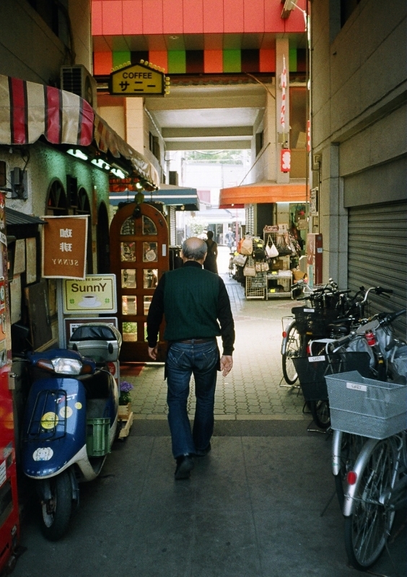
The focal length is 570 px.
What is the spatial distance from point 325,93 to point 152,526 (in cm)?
816

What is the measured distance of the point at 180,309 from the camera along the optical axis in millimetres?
5273

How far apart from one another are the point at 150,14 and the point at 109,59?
222 cm

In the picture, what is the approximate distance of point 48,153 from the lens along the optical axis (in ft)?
23.8

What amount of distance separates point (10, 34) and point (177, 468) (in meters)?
5.04

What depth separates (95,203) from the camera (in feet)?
34.3

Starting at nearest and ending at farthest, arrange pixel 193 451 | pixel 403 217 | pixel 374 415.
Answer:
pixel 374 415, pixel 193 451, pixel 403 217

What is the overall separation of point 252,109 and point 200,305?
65.5ft

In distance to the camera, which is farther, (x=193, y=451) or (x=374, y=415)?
(x=193, y=451)

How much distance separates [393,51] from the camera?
6117 millimetres

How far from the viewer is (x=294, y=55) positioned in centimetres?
1986

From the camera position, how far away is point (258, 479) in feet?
17.0

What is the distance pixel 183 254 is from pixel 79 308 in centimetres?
175

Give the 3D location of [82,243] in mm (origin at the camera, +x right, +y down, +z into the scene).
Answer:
(-1303, -486, 6133)

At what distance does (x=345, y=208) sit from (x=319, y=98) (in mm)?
2499

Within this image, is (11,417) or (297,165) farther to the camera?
(297,165)

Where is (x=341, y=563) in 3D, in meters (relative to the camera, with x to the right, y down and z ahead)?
(0.94, 1.87, 3.87)

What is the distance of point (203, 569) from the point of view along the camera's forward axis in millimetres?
3824

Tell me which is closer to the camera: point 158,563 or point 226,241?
point 158,563

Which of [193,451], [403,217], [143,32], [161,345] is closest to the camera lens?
[193,451]

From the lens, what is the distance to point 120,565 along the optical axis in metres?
3.87

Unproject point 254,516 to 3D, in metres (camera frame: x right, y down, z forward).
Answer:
(0.40, 1.81, 4.52)

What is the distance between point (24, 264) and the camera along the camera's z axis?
6188mm
